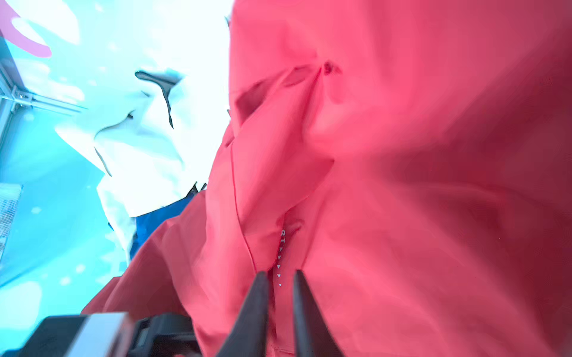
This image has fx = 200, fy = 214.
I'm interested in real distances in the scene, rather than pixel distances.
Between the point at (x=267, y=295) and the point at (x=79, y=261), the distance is 81.6 cm.
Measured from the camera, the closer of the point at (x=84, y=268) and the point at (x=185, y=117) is the point at (x=185, y=117).
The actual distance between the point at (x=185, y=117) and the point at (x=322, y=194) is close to 33.9 cm.
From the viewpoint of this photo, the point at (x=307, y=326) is 6.6 cm away.
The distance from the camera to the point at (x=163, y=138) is 45.2 cm.
